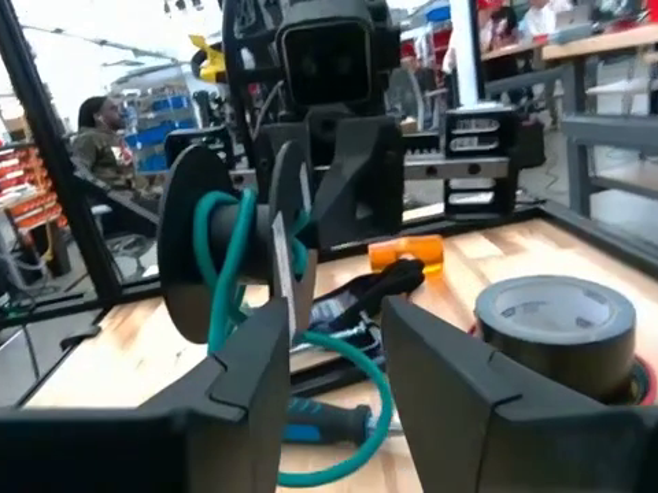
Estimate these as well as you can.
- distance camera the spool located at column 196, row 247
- 143 mm.
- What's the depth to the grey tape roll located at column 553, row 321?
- 391 mm.
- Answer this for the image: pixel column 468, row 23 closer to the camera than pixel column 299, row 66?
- No.
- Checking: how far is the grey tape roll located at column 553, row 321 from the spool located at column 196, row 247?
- 345 mm.
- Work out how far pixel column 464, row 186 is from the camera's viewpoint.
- 240 mm.
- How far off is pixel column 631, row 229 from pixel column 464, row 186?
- 2726 mm.
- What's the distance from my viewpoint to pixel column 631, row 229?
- 2497 mm.
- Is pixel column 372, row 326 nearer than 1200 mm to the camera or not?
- Yes.
